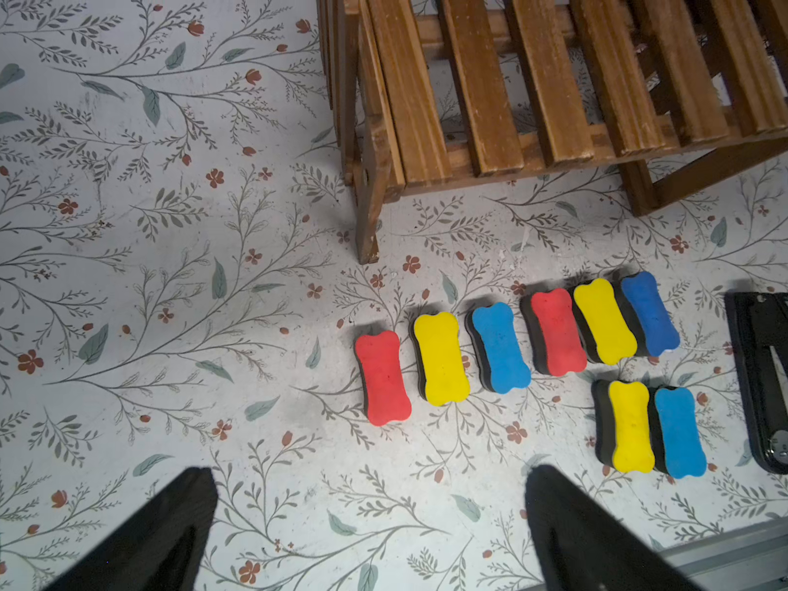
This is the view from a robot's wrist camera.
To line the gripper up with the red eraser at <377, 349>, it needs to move 0.010m to the right.
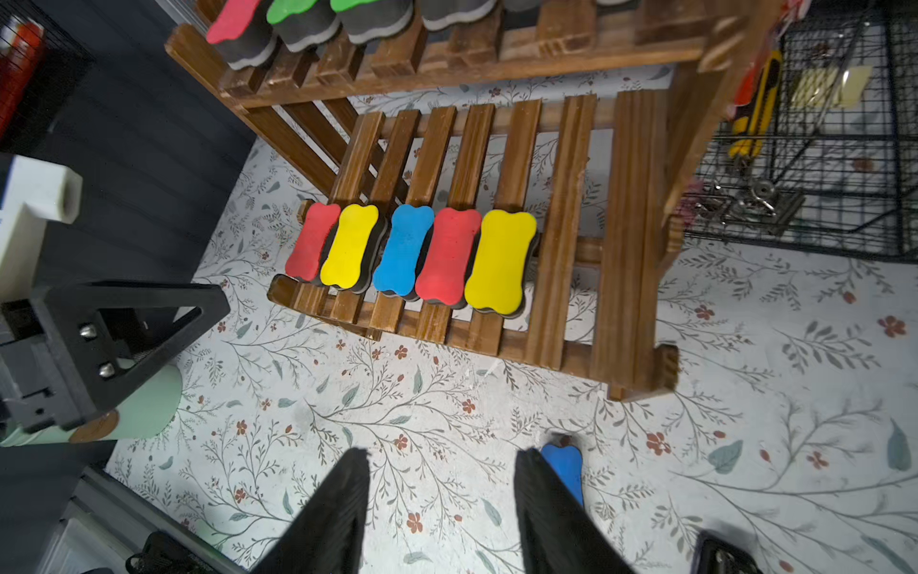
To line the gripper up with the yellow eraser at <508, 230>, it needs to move 0.044m to the right.
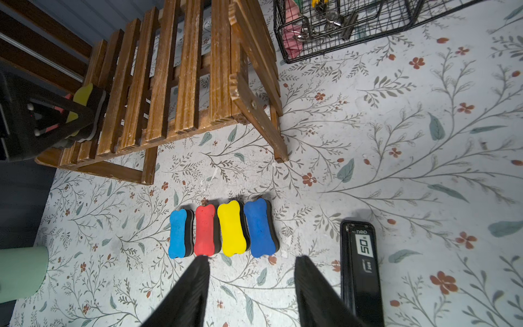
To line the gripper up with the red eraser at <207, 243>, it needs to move 0.070m to the left.
